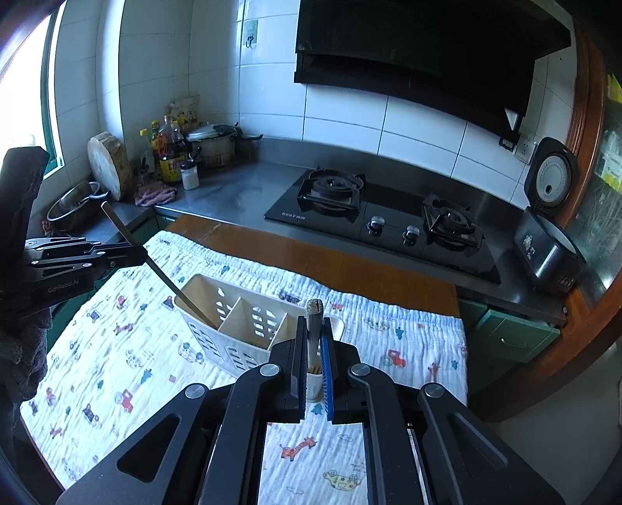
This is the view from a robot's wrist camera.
Prompt: For this image, determine the depth of the spot at 345,194. Use cm.
Response: Estimated at 74.4 centimeters.

Prompt: Who's closer to the camera, the spot at 465,186 or the spot at 128,228?
Response: Looks like the spot at 128,228.

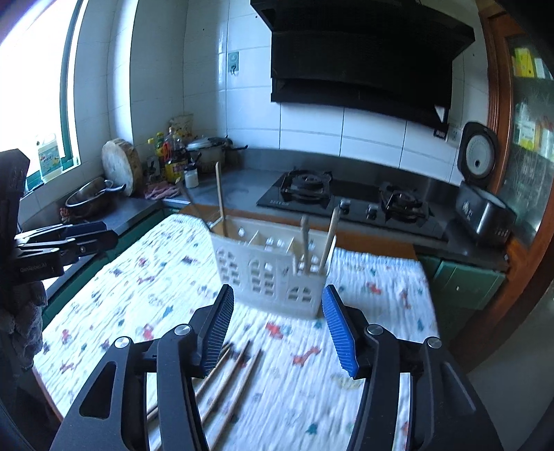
Prompt: For this image, determine the depth of the spot at 269,142. Use cm.
Response: Estimated at 110.0 centimeters.

Prompt: Who's closer to the camera, the spot at 115,188 or the spot at 389,326?
Response: Looks like the spot at 389,326.

